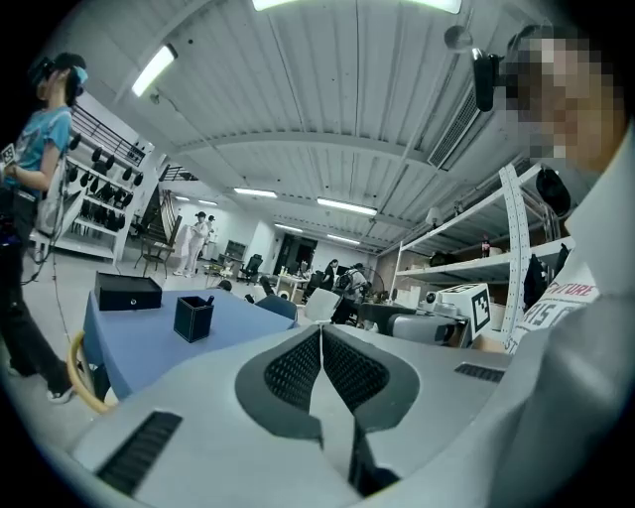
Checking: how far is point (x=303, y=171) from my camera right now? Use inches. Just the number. 107.2
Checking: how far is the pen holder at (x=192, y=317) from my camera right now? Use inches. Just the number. 13.8
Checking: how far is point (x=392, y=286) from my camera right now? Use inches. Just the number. 88.4
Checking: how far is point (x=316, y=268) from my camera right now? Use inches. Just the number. 189.3
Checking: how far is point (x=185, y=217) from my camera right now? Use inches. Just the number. 187.9
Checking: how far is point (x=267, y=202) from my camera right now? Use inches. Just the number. 176.6
